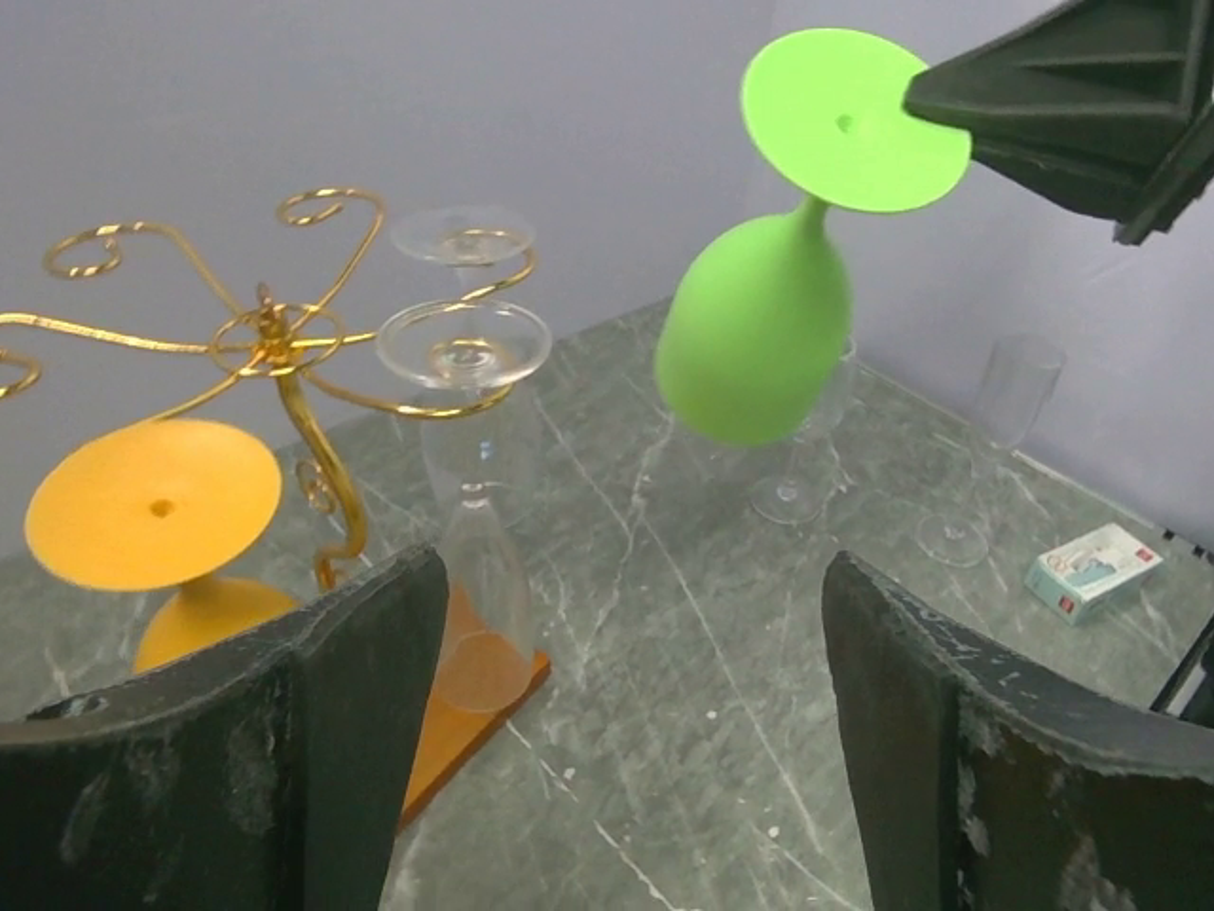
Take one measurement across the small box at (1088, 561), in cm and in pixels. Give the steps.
True span ≈ 6.2 cm
Opposite edges: (1075, 539), (1111, 601)
Apparent span = sqrt((1111 - 1075)^2 + (601 - 539)^2) = 72 px
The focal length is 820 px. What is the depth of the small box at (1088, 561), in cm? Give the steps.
Depth = focal length * true span / apparent span = 820 * 6.2 / 72 = 70.6 cm
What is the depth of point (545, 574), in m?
0.694
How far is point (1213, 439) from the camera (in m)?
0.775
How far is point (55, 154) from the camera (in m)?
0.556
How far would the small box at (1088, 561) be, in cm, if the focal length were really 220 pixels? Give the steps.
Depth = focal length * true span / apparent span = 220 * 6.2 / 72 = 18.9 cm
